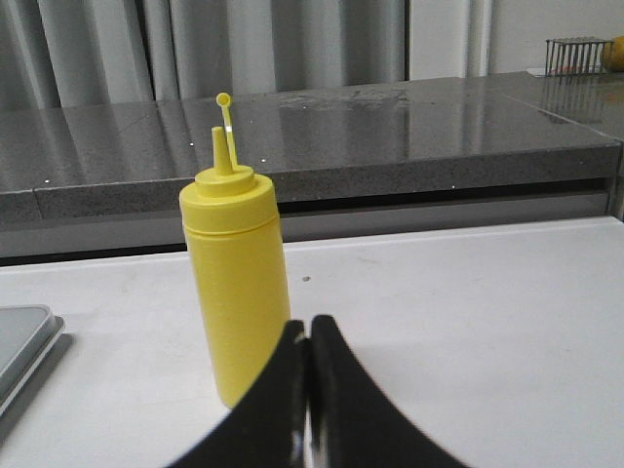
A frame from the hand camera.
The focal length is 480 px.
Distance from the jaw tips to the tall yellow plastic squeeze bottle at pixel (230, 216) along the approach axis? Roughly is fine. Tell me briefly.
=> 0.17 meters or so.
Exercise: find the lateral displacement from the fingertips to the tall yellow plastic squeeze bottle at pixel (230, 216). Roughly is fine. Tell me briefly.
=> 0.05 meters to the left, roughly.
